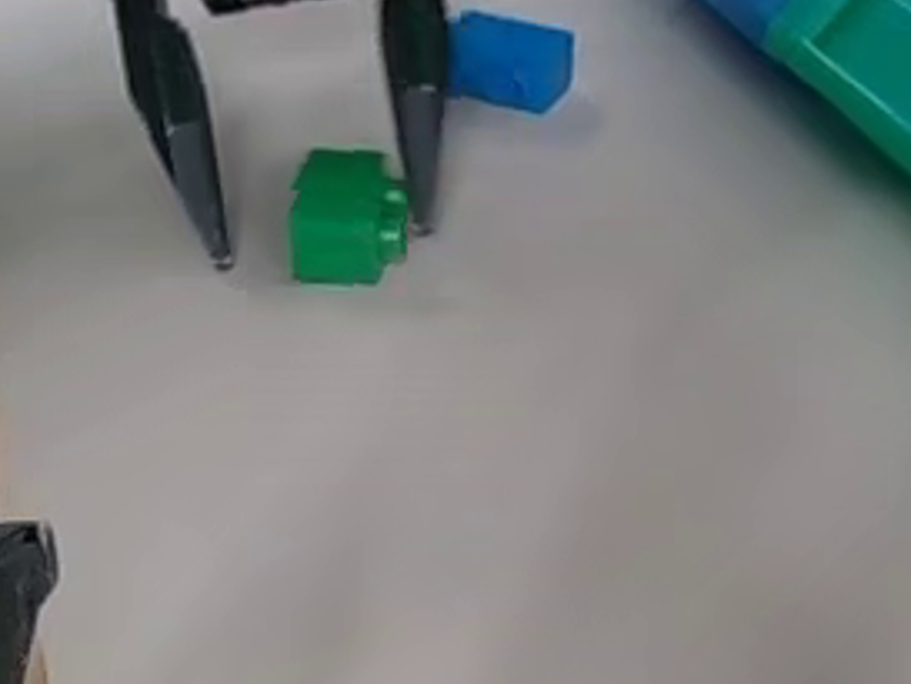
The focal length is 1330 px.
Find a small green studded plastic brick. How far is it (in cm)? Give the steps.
Pixel: (352, 208)
Endpoints: (291, 216), (405, 216)
Apparent size = 405 - 291 = 114 px
True size: about 2.5 cm
Distance = focal length * true size / apparent size = 1330 * 2.5 / 114 = 29.2 cm
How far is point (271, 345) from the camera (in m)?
0.274
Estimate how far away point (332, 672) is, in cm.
21.2
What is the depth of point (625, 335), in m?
0.273
